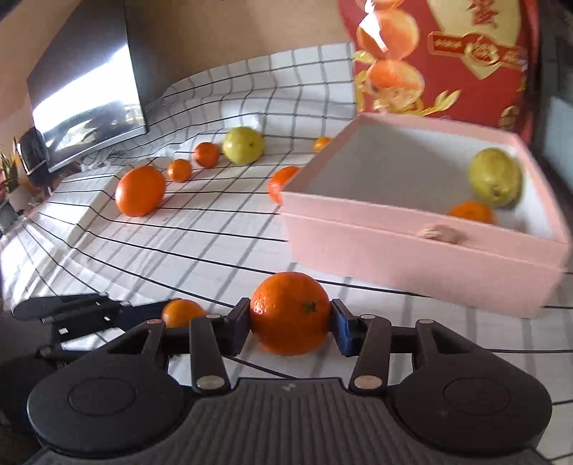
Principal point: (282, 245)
In centimetres, what is the displacement from the camera's optical center to the larger mandarin? Use the axes x right, y down, z forward.
(0.0, 3.2, 11.7)
Please state where the small tangerine is relative to the camera as three numbers (x, y, z) in centimetres, using axes x right, y down, z forward.
(13.6, -2.1, 16.6)
What is the 3D position of the yellow-green guava relative to the camera, given as x, y, z in centimetres with axes x right, y down, z forward?
(19.2, -5.8, 18.9)
